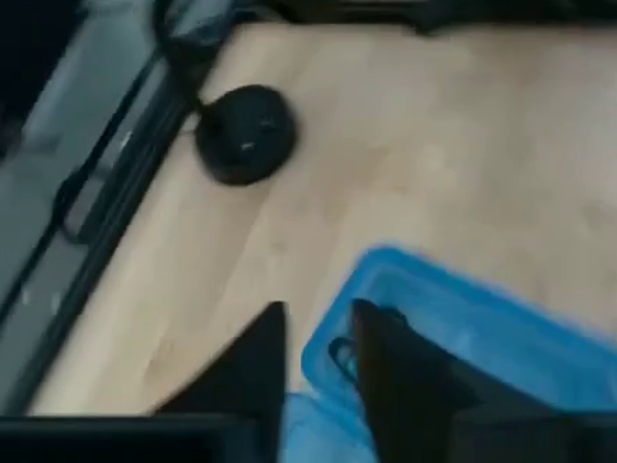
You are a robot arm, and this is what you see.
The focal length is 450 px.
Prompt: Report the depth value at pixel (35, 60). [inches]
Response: ~84 inches.

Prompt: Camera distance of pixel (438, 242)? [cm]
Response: ~43 centimeters.

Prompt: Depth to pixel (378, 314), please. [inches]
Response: ~4 inches.

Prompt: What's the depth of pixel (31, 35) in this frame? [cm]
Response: ~209 centimeters.

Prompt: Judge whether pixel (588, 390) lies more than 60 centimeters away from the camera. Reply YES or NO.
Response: NO.

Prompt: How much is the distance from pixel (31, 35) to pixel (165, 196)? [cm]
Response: ~215 centimeters.

